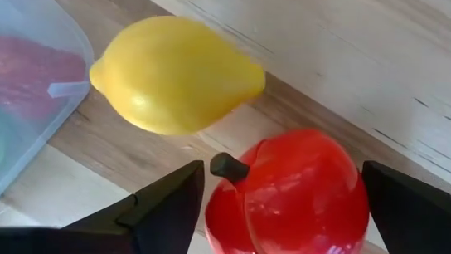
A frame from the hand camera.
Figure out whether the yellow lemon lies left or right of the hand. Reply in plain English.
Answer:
From what I can see, left.
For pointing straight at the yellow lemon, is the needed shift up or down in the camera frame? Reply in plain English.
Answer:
It's up.
